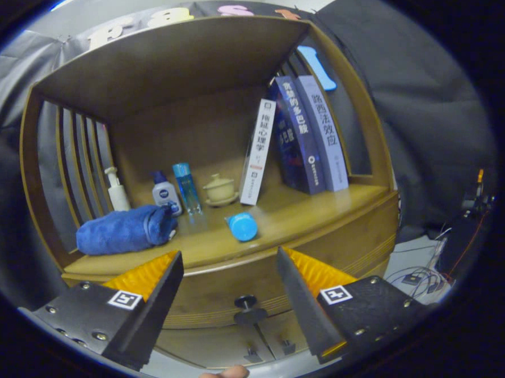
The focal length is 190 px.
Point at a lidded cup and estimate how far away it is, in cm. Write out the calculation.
Position in the image: (219, 189)
Edges: (205, 192), (234, 187)
Apparent size = √((234 - 205)² + (192 - 187)²) = 29 px
Real size ≈ 7.1 cm
Depth = focal length × real size / apparent size = 190 × 7.1 / 29 = 46.5 cm
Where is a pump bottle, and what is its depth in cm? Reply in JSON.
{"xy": [117, 190], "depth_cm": 40.8}
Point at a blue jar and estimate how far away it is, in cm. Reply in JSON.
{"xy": [242, 226], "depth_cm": 21.0}
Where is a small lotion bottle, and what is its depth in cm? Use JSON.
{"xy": [165, 193], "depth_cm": 44.7}
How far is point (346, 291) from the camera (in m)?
0.06
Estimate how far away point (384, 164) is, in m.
0.21
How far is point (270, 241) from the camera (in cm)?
19.4
